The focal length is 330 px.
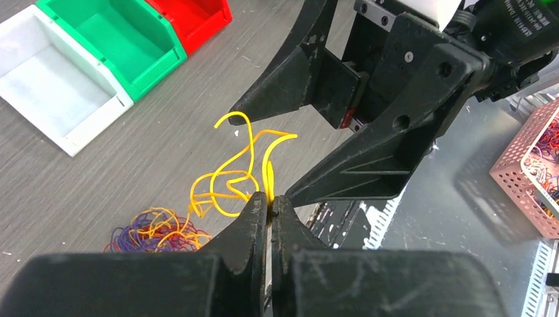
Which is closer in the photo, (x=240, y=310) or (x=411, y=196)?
(x=240, y=310)

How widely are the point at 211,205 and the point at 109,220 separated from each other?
0.503 ft

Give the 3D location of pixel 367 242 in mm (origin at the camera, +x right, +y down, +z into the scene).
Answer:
(160, 153, 595)

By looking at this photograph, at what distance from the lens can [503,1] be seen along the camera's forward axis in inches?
8.11

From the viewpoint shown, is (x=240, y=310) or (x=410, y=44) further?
(x=410, y=44)

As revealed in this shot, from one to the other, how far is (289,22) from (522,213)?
2.176 ft

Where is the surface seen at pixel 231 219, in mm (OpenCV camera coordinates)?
(-80, 100, 536)

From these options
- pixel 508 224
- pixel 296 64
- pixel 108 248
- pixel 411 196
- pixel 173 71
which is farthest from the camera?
pixel 508 224

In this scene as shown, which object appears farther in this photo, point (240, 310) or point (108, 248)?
point (108, 248)

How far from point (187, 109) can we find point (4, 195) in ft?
0.950

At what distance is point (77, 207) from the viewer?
469 millimetres

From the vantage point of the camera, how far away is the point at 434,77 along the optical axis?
6.58 inches

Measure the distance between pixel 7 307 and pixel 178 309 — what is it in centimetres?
1.7

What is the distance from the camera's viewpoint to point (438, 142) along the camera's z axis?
71.1 cm

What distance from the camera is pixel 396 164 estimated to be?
0.684ft

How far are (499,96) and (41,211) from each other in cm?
57.5

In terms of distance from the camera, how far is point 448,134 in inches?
28.52

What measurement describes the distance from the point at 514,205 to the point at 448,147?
7.85 inches

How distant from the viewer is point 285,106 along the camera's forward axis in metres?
0.263

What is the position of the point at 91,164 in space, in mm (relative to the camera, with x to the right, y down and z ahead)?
(-289, 9, 490)

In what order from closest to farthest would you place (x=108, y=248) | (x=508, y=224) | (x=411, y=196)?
(x=108, y=248), (x=411, y=196), (x=508, y=224)

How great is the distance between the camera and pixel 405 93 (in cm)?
17.8

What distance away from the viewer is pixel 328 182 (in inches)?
7.75
